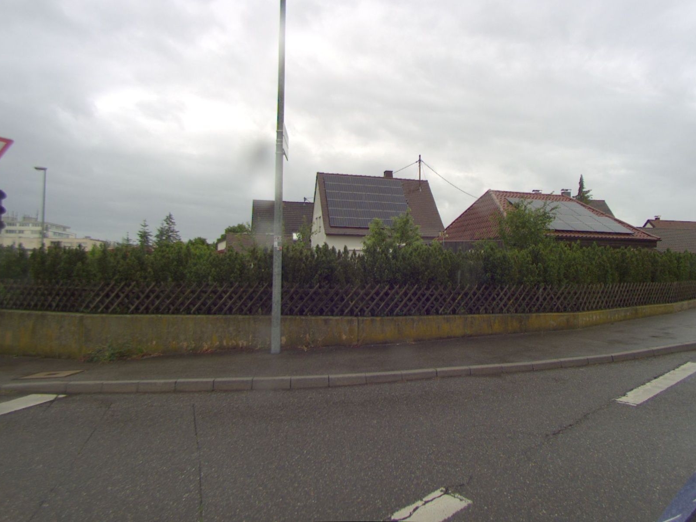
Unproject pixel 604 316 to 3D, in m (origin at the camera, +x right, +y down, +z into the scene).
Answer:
(5.84, 1.20, 9.59)

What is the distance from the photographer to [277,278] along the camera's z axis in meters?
7.34

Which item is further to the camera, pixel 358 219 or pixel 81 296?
pixel 358 219

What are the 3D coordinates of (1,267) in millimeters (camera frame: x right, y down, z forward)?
(-6961, 128, 8980)

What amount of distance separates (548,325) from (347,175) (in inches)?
1042

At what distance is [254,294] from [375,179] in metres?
27.5

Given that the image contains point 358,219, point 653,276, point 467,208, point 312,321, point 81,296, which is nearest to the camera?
point 312,321

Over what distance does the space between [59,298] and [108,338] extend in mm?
1569

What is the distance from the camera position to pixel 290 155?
25.3 feet

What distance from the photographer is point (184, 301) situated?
26.2 feet

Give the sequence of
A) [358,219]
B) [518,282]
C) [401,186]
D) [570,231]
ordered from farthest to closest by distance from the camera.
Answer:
[401,186], [358,219], [570,231], [518,282]

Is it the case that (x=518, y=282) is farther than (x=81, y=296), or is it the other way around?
(x=518, y=282)

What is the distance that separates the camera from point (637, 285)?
422 inches

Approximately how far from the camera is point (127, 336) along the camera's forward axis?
783 cm

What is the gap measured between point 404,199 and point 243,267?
26.4 meters

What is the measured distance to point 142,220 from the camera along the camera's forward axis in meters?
39.9

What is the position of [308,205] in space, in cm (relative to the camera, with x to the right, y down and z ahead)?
(-494, -664, 5424)

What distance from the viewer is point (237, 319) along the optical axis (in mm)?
7861

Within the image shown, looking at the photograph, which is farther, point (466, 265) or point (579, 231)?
point (579, 231)

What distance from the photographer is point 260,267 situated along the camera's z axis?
330 inches

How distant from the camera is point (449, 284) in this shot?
8.39 m

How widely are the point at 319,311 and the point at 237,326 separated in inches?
58.6

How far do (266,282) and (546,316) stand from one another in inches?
226
